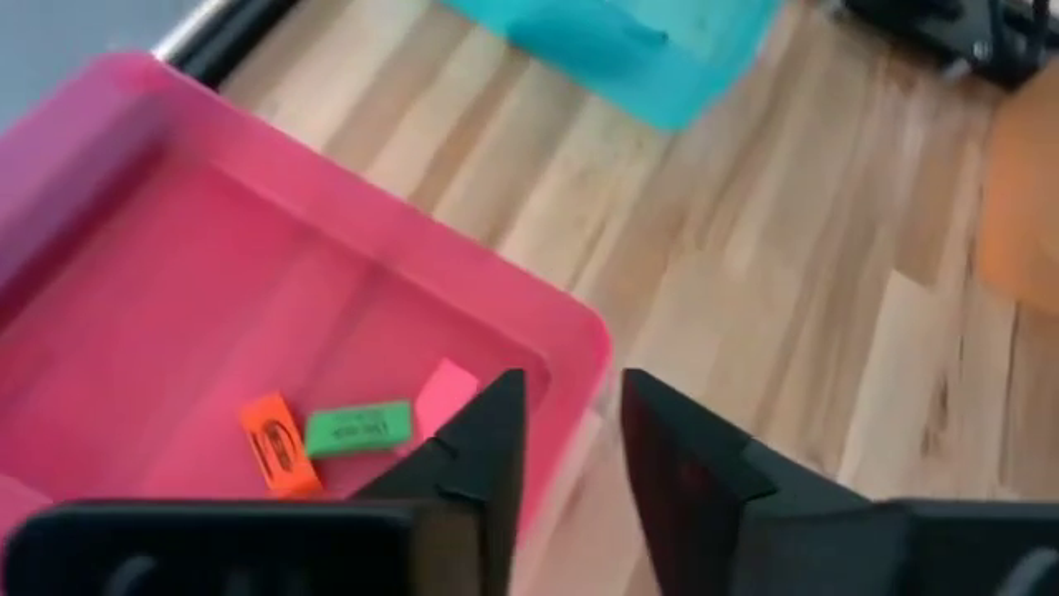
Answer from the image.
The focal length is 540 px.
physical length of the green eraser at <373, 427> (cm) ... 4.8
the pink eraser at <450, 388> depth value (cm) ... 26.7
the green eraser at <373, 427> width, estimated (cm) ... 2.0
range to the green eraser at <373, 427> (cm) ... 25.0
